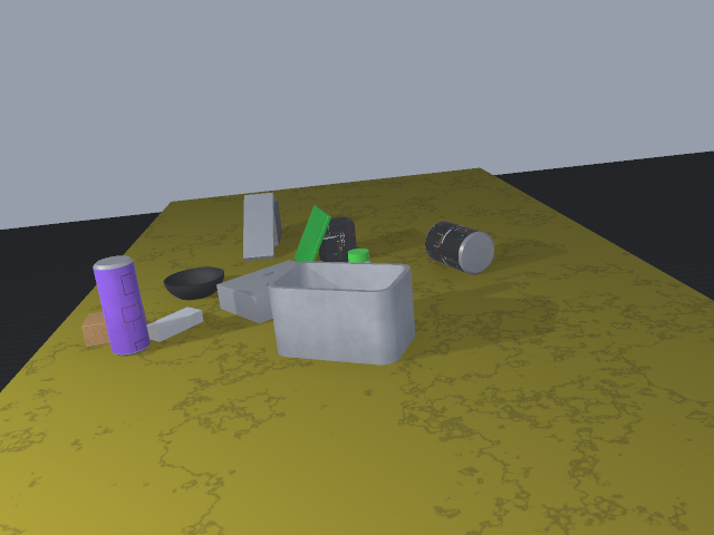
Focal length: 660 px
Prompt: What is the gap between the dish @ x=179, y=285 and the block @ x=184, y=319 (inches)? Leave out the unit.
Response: 2.7

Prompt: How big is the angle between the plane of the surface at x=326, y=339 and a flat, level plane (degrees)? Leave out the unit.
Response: 90

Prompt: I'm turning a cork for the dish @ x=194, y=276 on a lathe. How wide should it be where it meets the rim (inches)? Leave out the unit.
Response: 4.0

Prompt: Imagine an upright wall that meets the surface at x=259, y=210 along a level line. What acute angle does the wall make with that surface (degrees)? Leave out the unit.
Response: 49

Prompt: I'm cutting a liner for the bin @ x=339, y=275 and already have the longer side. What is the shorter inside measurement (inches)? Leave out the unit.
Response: 3.8

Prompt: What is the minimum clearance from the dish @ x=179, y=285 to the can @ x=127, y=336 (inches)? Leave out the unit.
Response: 5.8

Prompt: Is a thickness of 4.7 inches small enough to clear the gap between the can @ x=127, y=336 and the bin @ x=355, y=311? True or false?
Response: true

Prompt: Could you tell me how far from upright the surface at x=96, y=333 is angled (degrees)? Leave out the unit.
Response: 0

